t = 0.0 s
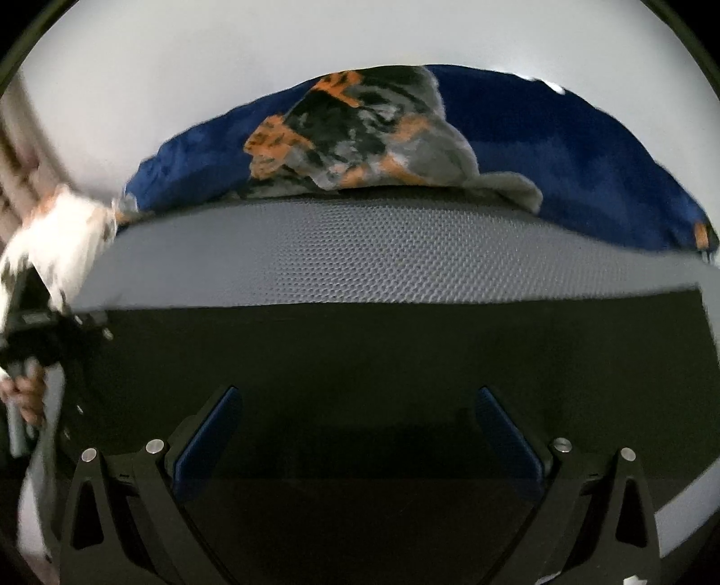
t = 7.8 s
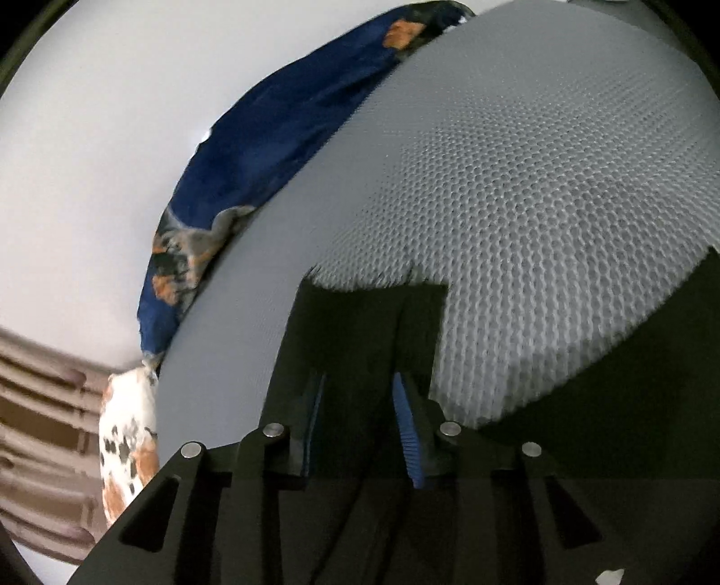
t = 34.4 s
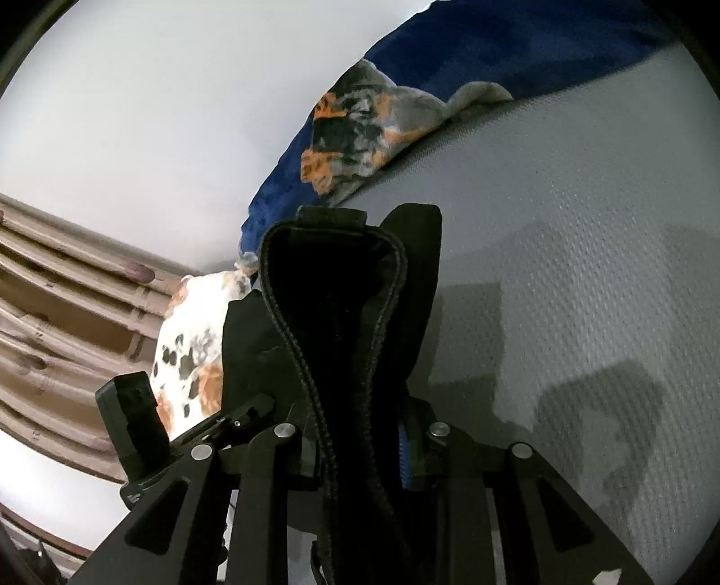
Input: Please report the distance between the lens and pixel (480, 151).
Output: 22.2 cm
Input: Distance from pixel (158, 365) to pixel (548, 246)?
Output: 93.6 cm
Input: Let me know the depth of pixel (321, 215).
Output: 9.9 cm
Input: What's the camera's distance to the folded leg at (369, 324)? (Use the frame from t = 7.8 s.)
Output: 15.2 cm
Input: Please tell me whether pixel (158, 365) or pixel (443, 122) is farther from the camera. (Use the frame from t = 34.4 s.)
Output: pixel (158, 365)
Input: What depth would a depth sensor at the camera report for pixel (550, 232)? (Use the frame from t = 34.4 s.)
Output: 15.4 cm
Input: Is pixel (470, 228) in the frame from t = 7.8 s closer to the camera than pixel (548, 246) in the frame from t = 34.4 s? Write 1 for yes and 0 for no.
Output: 1
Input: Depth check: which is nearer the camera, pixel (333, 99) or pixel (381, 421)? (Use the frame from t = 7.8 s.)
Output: pixel (381, 421)
